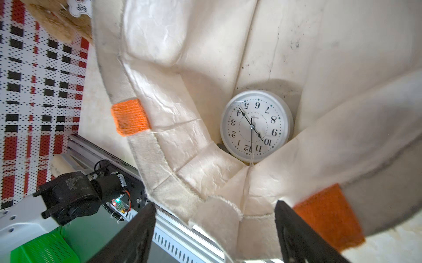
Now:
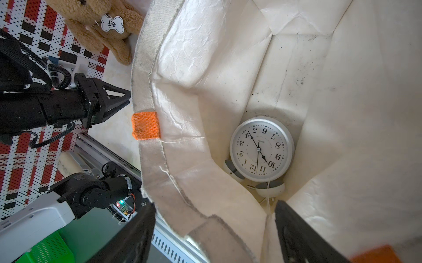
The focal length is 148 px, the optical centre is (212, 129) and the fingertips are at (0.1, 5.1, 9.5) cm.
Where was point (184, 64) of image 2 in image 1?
[157, 37]
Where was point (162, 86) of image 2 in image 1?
[137, 67]
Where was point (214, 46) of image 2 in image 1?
[188, 7]
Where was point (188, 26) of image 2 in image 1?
out of view
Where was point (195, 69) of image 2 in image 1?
[172, 41]
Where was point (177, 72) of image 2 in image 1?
[151, 49]
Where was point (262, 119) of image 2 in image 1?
[254, 92]
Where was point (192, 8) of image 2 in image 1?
out of view
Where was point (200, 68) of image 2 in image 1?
[177, 39]
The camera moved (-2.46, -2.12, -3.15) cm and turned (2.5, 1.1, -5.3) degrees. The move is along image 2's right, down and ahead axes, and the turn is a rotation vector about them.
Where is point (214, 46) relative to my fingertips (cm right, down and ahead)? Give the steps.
Match in image 1: (188, 7)
Lens distortion: small
Corrected for the turn = (188, 7) rotated by (-2.5, -1.1, 5.3) degrees = (197, 15)
Disparity in y = 15 - 46 = -31 px
Pixels from centre = 15 - 129 = -114 px
Depth = (focal length * move down - pixels from centre * move ahead) / disparity = (148 * (-2.12) - (-114) * (-3.15)) / (-31) = (-313.76 - 359.1) / (-31) = -672.86 / (-31) = 21.7 cm
Right of the camera: about 0.3 cm
Down from the camera: about -11.4 cm
From the fingertips = (right, down, depth) - fingertips = (0.3, -11.4, 21.7) - (0.1, 5.1, 9.5) = (0.2, -16.5, 12.2) cm
Between the fingers? no
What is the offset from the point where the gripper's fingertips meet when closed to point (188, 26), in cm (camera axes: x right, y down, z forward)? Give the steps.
Match in image 1: out of view, so can't triangulate
Estimated depth: about 18.4 cm
Right of the camera: about -3.0 cm
Down from the camera: about -12.0 cm
From the fingertips = (right, down, depth) - fingertips = (-3.0, -12.0, 18.4) - (0.1, 5.1, 9.5) = (-3.1, -17.1, 8.9) cm
Between the fingers? no
